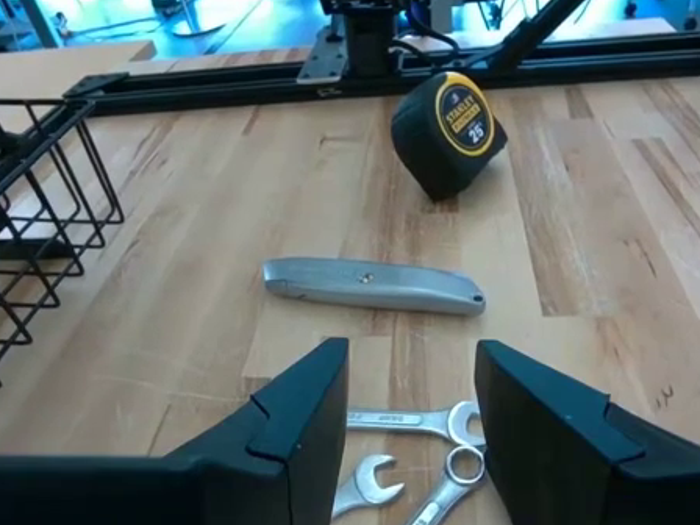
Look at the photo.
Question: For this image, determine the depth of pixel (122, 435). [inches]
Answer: Approximately 10.9 inches.

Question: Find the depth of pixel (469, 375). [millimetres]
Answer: Close to 277 millimetres.

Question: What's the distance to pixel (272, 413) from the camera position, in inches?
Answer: 2.8 inches.

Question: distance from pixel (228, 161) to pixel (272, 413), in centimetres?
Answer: Close to 45.4 centimetres.

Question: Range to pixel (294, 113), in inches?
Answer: It's about 22.1 inches away.

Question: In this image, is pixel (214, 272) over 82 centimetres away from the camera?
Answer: no

